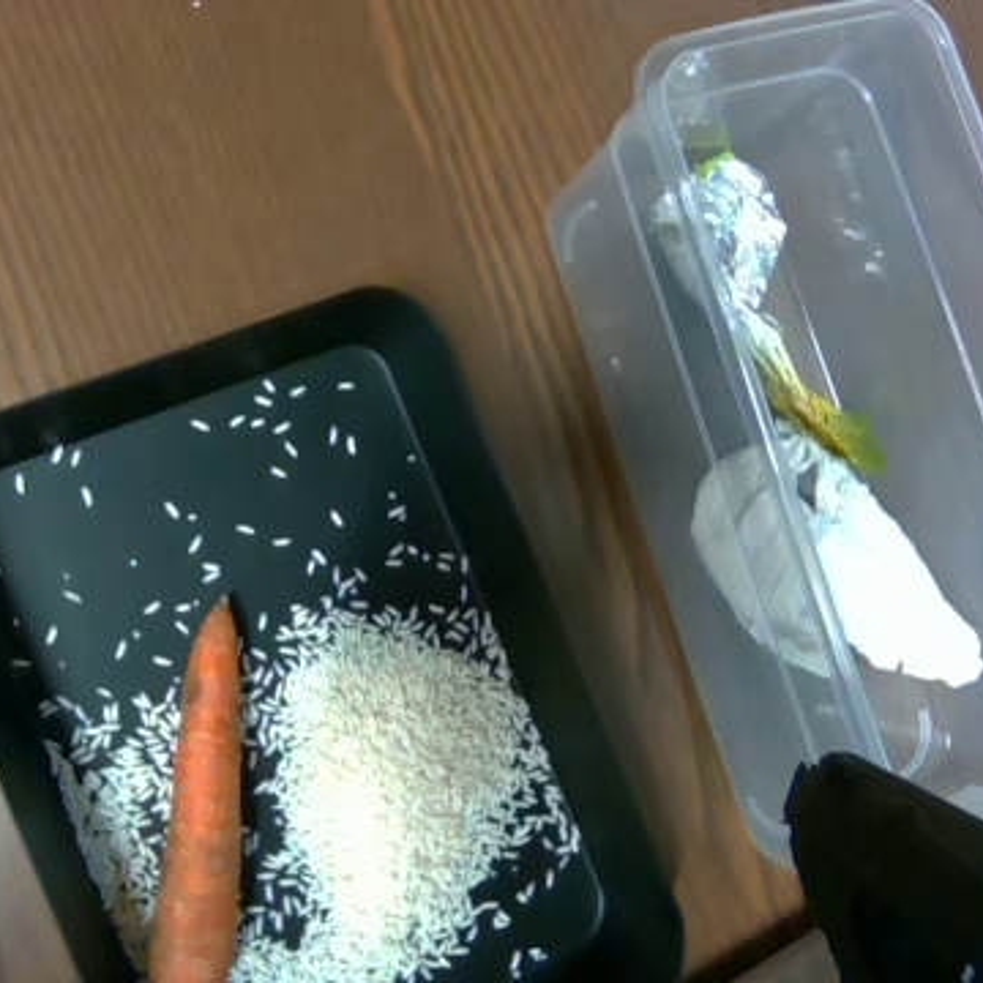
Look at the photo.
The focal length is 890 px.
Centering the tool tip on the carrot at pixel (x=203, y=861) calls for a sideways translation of 5.3 cm to the left.
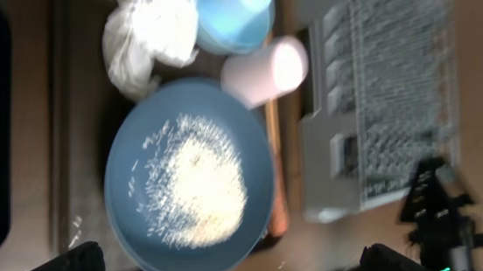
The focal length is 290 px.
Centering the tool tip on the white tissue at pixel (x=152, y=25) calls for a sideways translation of 7.9 cm to the left.
